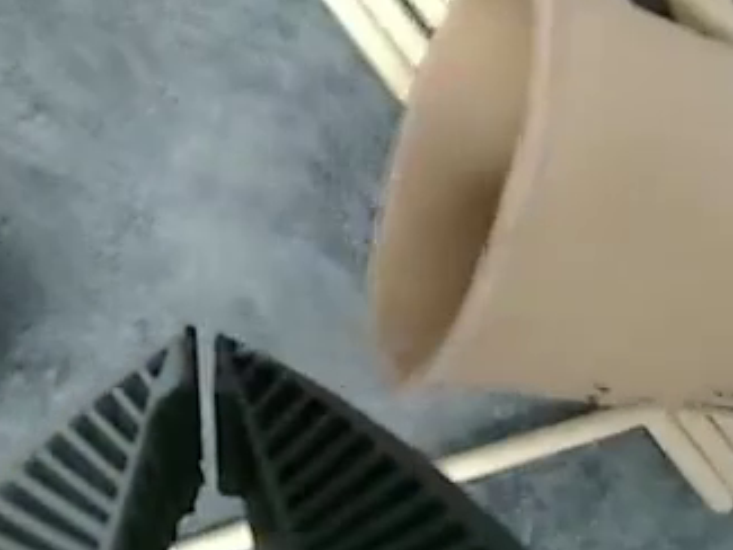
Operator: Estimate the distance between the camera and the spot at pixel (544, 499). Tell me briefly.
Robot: 8.2 inches from the camera.
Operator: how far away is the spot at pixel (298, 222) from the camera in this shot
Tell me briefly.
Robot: Roughly 8.1 inches from the viewpoint.
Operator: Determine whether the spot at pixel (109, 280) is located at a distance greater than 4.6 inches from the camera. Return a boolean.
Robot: true
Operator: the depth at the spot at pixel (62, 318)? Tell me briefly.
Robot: 8.2 inches or so.
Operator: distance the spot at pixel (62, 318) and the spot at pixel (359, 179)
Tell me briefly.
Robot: Straight line: 2.7 inches.
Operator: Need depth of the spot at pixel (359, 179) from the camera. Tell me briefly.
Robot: About 8.1 inches from the camera.
